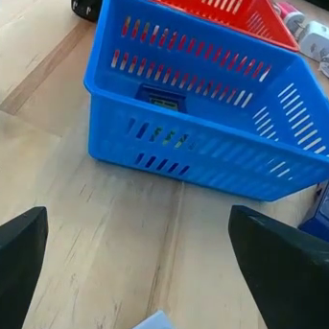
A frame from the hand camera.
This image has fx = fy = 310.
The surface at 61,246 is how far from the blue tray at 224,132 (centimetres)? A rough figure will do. The distance is about 9cm.
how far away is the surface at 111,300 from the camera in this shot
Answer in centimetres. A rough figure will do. I'd estimate 14cm.
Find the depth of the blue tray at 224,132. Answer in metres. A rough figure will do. Close to 0.15m.
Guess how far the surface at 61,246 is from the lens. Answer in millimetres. Depth: 141mm.
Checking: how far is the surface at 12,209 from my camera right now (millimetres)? It's roughly 141mm from the lens.
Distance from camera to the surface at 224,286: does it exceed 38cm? no
